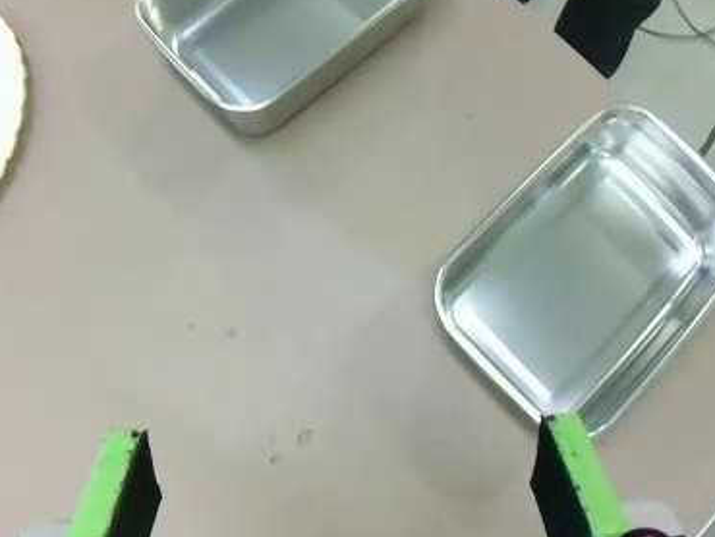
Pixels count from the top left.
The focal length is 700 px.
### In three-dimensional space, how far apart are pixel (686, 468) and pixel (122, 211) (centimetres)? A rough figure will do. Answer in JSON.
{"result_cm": 40}

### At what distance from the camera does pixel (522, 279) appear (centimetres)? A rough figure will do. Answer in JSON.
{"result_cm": 43}

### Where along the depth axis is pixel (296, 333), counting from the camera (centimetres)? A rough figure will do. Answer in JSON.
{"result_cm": 42}

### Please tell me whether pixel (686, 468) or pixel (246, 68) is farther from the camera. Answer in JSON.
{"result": "pixel (246, 68)"}

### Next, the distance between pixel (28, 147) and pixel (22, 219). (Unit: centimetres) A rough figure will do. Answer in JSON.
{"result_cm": 5}

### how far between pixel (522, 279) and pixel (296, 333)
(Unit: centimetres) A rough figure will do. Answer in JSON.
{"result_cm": 14}

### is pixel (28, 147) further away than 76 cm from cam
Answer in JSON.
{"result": false}

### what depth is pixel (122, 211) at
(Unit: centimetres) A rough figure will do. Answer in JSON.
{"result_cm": 44}

